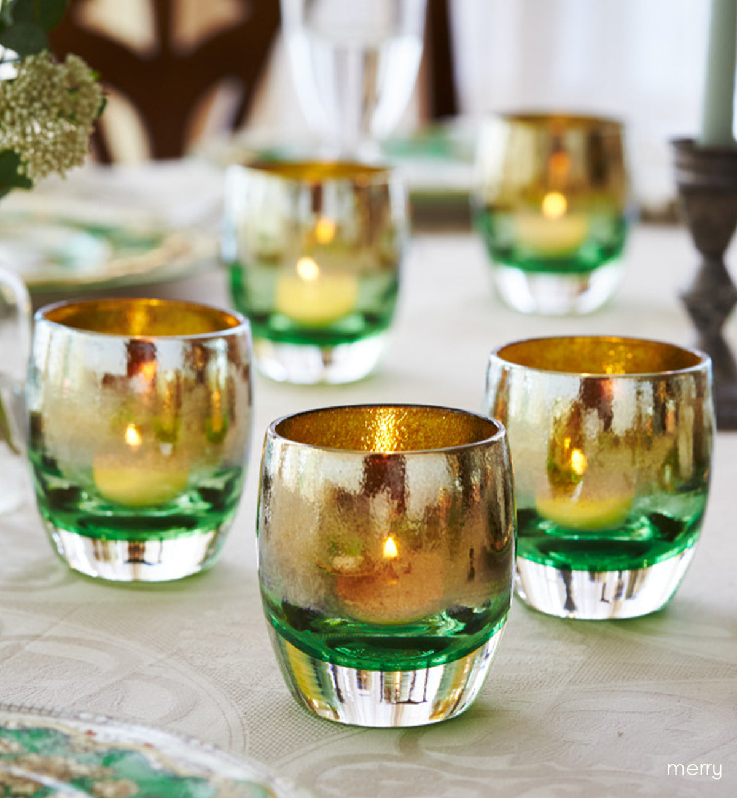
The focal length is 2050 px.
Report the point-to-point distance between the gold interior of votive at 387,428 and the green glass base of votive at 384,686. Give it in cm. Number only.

8.8

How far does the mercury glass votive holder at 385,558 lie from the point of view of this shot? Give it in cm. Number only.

62.8

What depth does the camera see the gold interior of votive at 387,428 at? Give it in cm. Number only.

68.0

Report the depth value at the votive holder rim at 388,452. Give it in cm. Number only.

63.3

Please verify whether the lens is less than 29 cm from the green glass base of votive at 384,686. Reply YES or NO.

NO

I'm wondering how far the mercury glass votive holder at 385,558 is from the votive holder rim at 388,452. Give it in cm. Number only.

3.3

